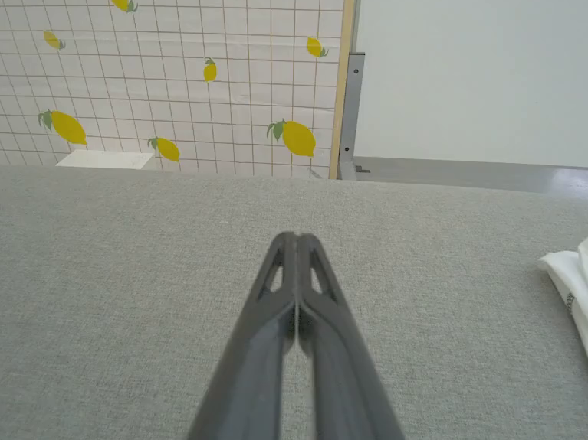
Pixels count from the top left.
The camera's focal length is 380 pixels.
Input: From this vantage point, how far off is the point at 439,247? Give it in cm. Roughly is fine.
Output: 32cm
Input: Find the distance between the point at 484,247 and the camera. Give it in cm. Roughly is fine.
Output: 32cm
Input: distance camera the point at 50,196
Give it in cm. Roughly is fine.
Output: 36cm
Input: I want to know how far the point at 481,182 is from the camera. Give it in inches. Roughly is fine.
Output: 45in
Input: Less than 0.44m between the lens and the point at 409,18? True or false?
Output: False
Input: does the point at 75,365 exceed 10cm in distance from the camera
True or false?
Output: True
